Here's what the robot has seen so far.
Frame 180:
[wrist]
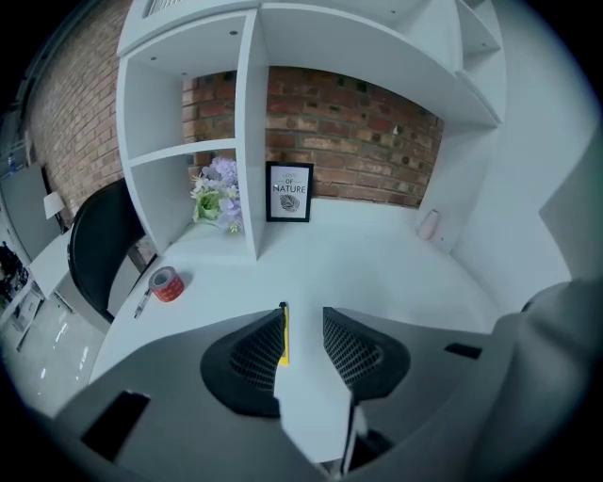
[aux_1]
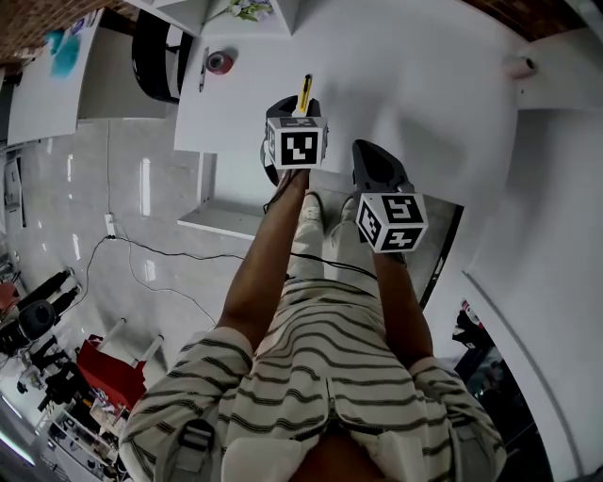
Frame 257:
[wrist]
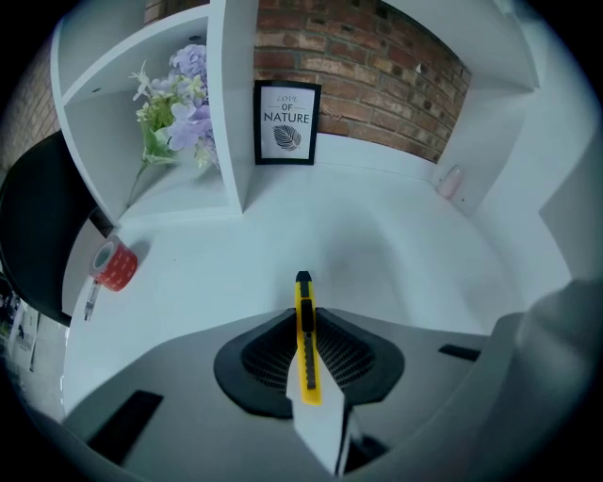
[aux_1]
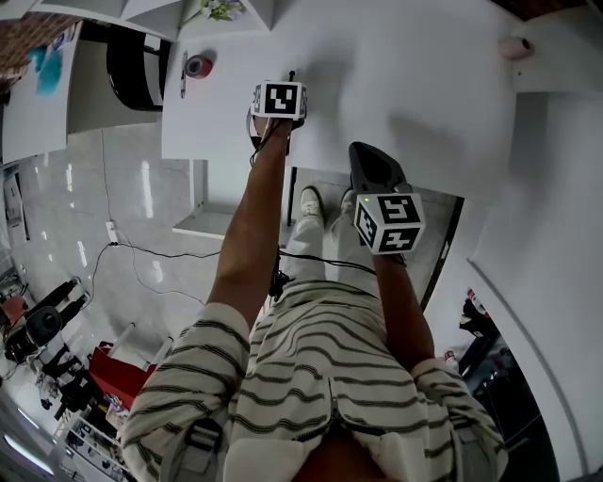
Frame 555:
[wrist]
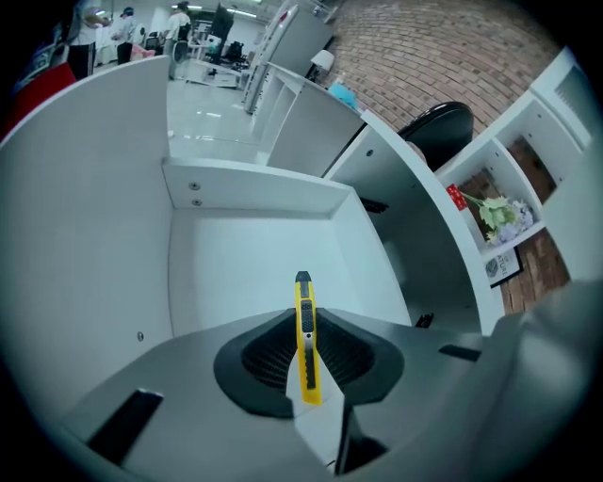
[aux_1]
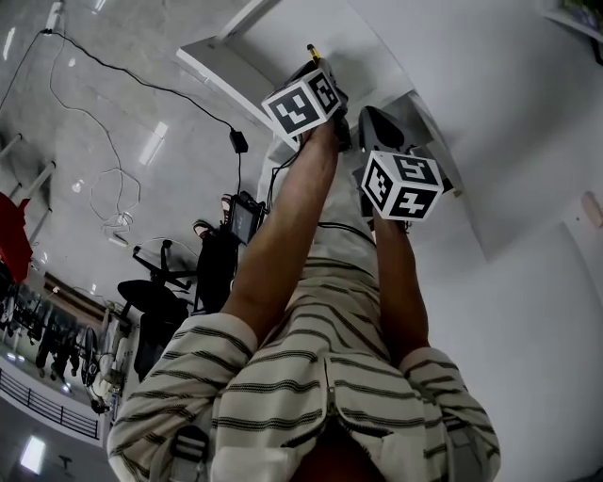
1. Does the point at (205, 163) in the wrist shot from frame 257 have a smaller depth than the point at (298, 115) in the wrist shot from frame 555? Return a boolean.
true
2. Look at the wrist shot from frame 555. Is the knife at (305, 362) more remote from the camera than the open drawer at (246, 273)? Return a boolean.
false
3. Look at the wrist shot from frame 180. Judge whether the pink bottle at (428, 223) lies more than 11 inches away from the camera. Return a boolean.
true
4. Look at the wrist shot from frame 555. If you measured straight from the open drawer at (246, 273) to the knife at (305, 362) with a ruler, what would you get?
around 4.9 inches
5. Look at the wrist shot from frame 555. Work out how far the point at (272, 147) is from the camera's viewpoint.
around 29.2 inches
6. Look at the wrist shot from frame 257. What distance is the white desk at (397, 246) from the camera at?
around 7.8 inches
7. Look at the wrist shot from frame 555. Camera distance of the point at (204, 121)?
around 41.0 inches
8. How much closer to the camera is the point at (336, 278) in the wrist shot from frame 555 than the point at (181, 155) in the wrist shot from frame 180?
3.3 inches
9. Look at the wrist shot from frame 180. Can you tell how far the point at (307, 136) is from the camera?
around 16.9 inches
